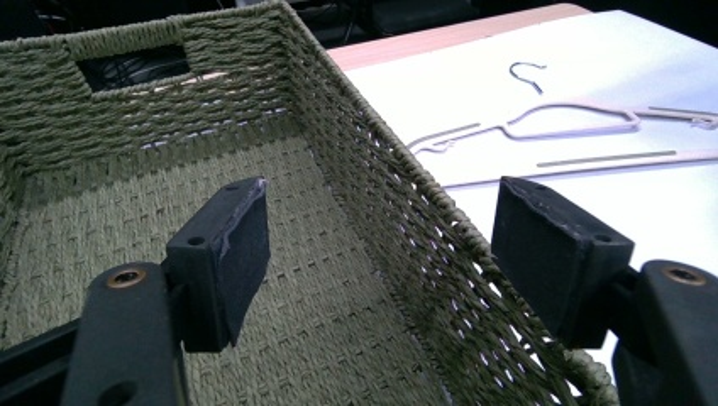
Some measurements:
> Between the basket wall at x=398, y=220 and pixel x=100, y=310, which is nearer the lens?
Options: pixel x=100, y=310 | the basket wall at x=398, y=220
pixel x=100, y=310
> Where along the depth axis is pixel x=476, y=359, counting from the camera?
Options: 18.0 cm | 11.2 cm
18.0 cm
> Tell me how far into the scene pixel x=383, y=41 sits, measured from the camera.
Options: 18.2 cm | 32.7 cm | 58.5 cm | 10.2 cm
58.5 cm
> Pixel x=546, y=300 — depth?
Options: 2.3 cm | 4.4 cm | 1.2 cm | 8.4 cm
8.4 cm
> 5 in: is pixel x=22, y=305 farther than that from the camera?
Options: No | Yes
Yes
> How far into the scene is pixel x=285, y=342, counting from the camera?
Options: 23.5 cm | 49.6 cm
23.5 cm
